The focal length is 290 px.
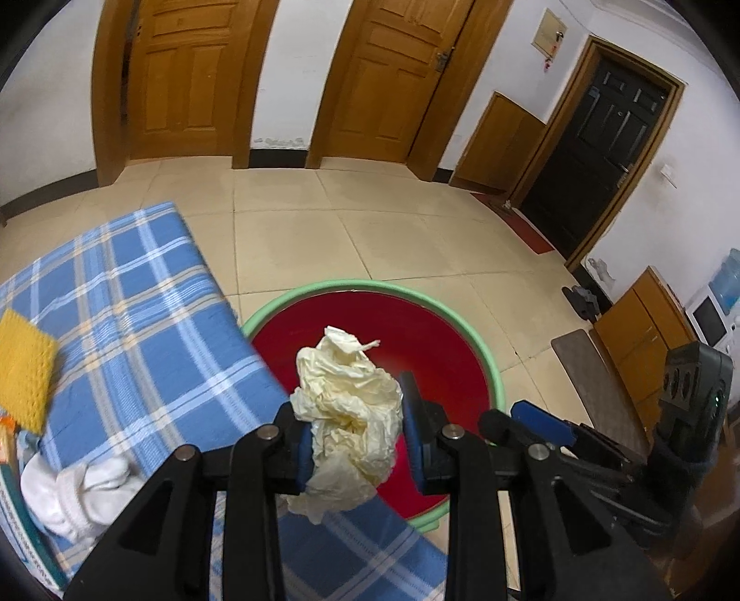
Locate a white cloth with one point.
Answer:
(73,490)

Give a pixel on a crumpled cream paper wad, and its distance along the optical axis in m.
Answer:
[348, 393], 0.092 m

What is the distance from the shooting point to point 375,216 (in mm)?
1420

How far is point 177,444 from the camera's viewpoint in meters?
0.128

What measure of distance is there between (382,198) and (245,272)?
0.965m

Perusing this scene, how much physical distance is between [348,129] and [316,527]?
6.724ft

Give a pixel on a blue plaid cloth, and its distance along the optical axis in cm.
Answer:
[138, 301], 17.6 cm

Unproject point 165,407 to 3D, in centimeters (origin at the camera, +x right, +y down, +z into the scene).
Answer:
(-12.8, 6.5, 13.8)

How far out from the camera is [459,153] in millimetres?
1891

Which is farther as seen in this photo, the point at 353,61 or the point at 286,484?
the point at 353,61

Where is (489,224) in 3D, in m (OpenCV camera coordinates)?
(0.867, -0.577, 1.831)

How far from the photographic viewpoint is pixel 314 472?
7.7 cm

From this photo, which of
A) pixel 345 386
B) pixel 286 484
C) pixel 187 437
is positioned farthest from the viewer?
pixel 187 437

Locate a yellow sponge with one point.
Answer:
(23, 364)

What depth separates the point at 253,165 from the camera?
1.423m

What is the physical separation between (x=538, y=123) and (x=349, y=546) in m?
2.714

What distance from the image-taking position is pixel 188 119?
1.197m

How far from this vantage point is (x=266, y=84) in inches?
42.02

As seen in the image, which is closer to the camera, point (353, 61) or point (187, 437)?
point (187, 437)

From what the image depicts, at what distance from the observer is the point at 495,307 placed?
121.3 cm

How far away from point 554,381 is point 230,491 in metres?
1.317
